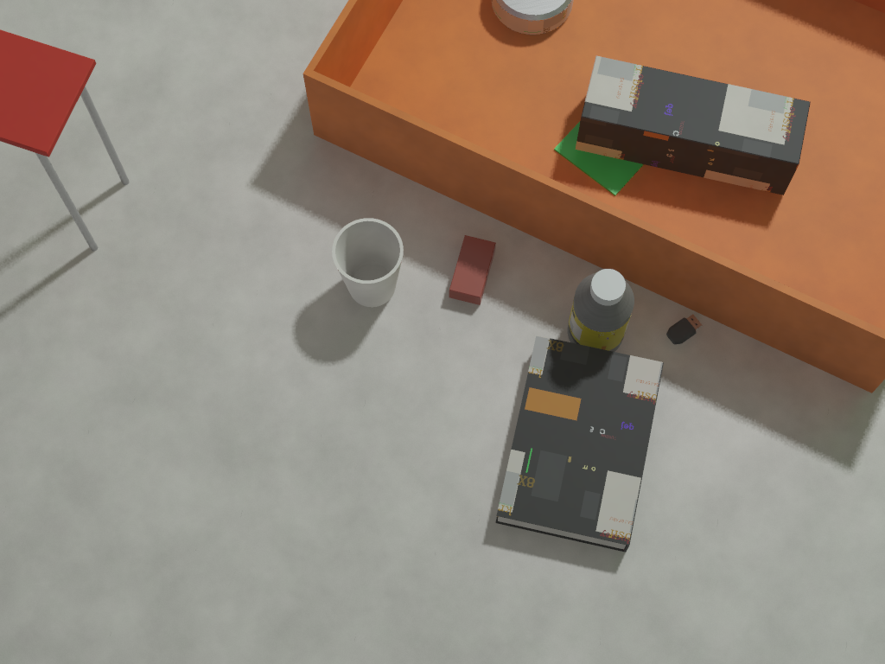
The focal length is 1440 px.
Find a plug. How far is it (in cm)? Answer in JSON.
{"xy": [683, 329], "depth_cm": 137.1}
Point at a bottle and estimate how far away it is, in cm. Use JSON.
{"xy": [601, 310], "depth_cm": 128.4}
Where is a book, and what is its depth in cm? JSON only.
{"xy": [580, 443], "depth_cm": 131.2}
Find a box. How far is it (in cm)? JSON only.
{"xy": [692, 125], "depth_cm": 137.5}
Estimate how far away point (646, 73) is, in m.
1.40
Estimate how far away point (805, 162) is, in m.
1.44
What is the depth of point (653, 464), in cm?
133.5
